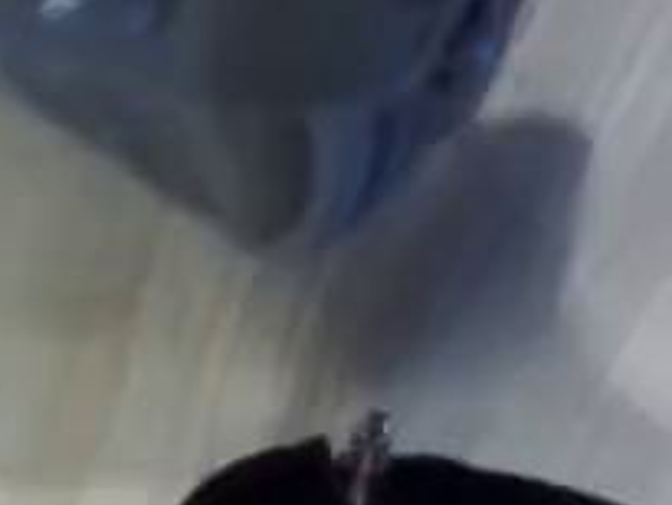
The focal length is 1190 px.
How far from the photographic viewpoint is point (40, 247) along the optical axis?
0.19 meters

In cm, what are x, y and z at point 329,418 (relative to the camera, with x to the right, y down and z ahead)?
(-0.1, 3.1, 22.5)

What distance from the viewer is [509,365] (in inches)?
9.02

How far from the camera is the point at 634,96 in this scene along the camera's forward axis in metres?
0.21

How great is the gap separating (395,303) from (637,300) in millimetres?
45

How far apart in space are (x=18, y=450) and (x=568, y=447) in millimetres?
107

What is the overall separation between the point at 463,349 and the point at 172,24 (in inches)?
5.78

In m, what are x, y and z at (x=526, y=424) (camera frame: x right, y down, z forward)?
(0.035, 0.033, 0.238)

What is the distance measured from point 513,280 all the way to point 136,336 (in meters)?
0.07

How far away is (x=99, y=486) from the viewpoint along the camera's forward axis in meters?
0.22

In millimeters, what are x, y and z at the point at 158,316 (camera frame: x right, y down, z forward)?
(-30, 11, 203)

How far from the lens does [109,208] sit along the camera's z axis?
190 mm

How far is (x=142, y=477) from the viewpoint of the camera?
0.22 m

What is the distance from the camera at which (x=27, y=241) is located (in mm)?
189

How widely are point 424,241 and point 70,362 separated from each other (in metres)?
0.06

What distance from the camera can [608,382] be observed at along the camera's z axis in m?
0.24

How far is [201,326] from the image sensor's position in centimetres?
20.7
